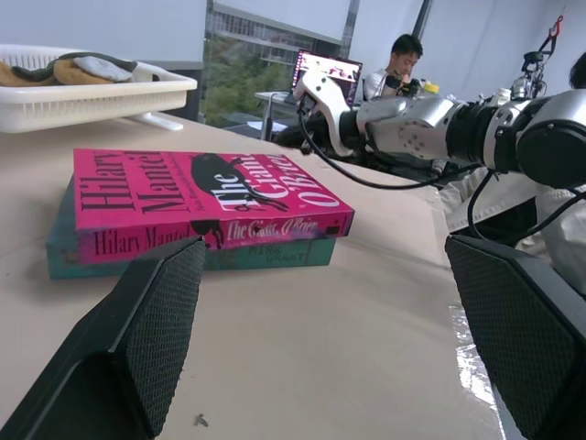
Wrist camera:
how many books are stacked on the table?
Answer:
There are two books in the stack.
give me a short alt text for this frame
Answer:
Gripper facing stacked books in a robotics lab
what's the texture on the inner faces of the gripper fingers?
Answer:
They have a fine, mesh-like textured surface.
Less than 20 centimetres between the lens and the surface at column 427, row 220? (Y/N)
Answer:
N
